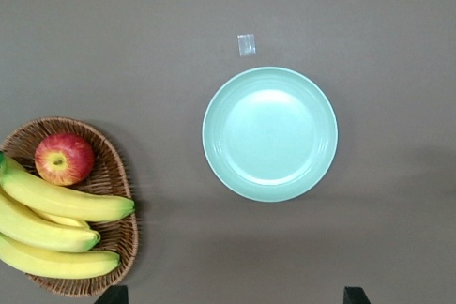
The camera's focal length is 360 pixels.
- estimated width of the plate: 198 millimetres
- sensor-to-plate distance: 551 millimetres
